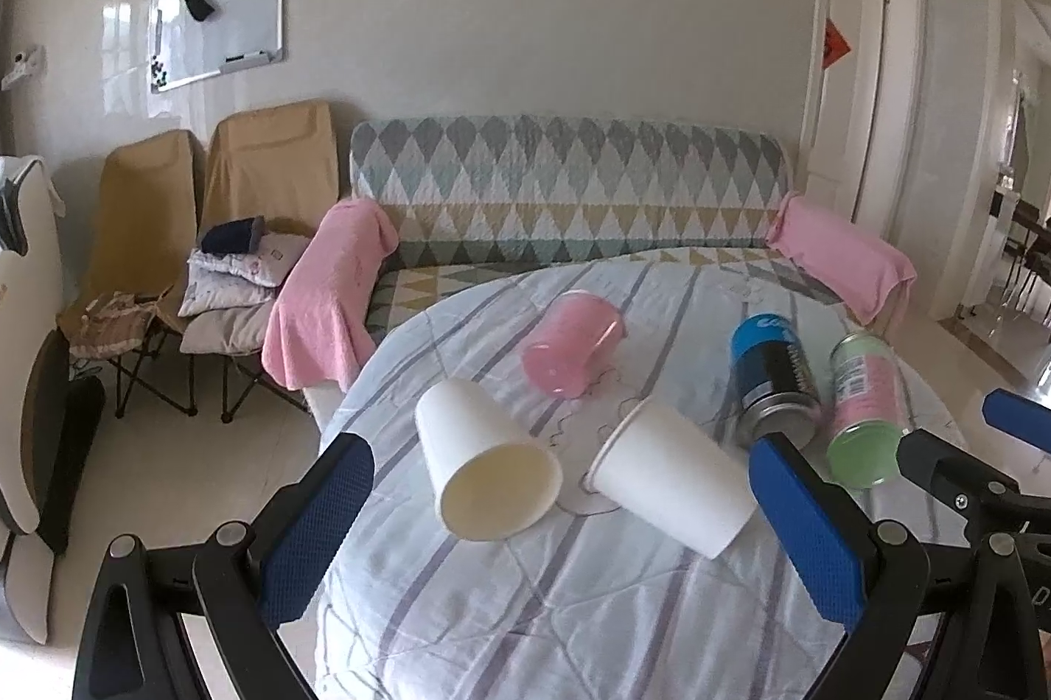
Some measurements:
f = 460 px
the pink cup at column 572, row 340 length ... 89 mm.
breadth of the pink cup at column 572, row 340 ... 63 mm.
distance between the sofa at column 568, row 188 and the round table at column 568, row 631 ... 1321 mm.
